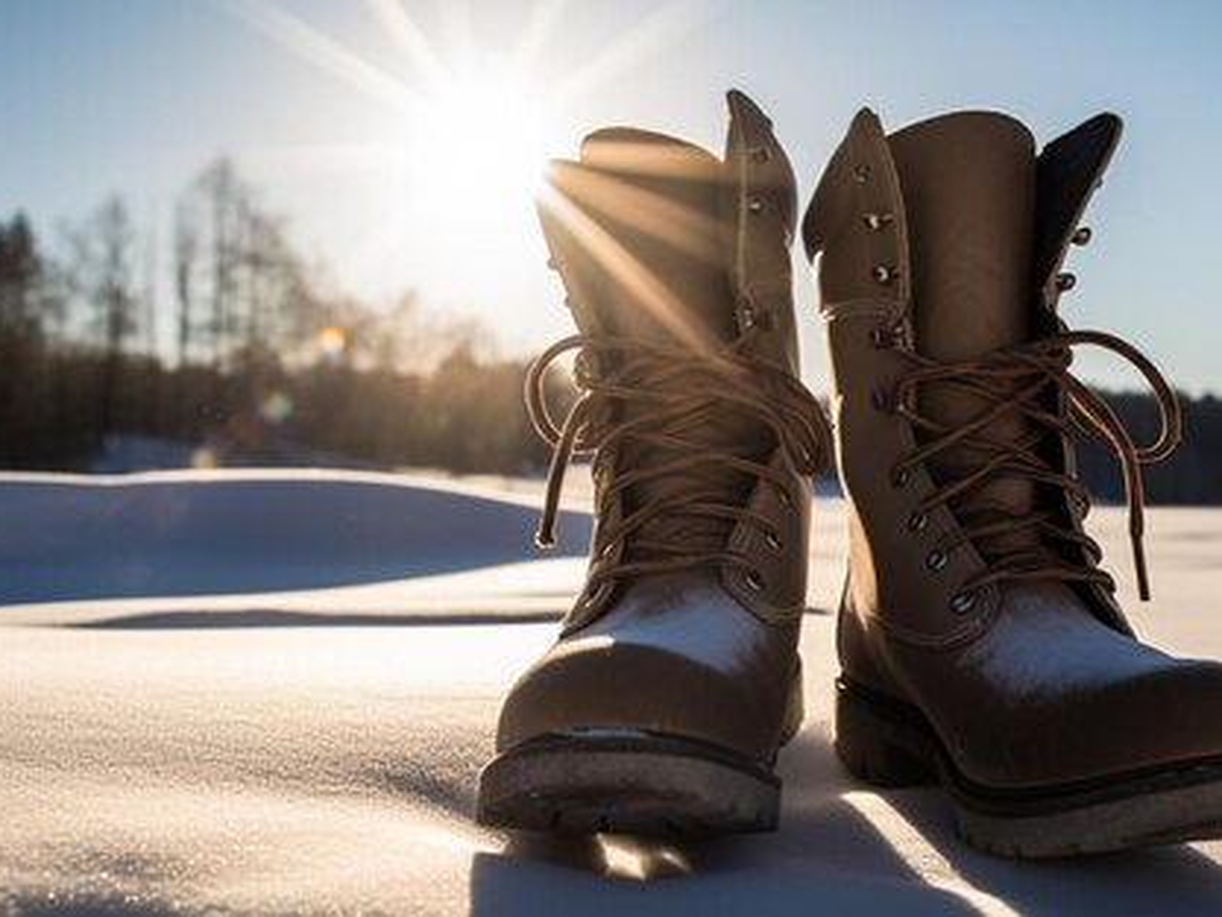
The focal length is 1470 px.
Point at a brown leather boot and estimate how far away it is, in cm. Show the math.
Position in the image: (1003, 517)
Edges: (868, 112), (1103, 845)
Size in the image = √((1103 − 868)² + (845 − 112)²) = 770 px
Actual size ≈ 29.9 cm
Depth = focal length × actual size ÷ size in the image = 1470 × 29.9 ÷ 770 = 57.1 cm
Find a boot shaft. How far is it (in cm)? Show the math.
Position in the image: (945, 300)
Edges: (939, 640), (950, 118)
Size in the image = √((950 − 939)² + (640 − 118)²) = 522 px
Actual size ≈ 21.3 cm
Depth = focal length × actual size ÷ size in the image = 1470 × 21.3 ÷ 522 = 60.0 cm
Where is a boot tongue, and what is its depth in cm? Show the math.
Position in the image: (971, 276)
Edges: (965, 112), (983, 546)
Size in the image = √((983 − 965)² + (546 − 112)²) = 434 px
Actual size ≈ 17.8 cm
Depth = focal length × actual size ÷ size in the image = 1470 × 17.8 ÷ 434 = 60.3 cm
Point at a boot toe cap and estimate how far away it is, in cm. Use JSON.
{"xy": [1129, 728], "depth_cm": 44.9}
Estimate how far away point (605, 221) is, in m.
0.625
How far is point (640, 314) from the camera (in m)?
0.614
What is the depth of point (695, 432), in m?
0.590
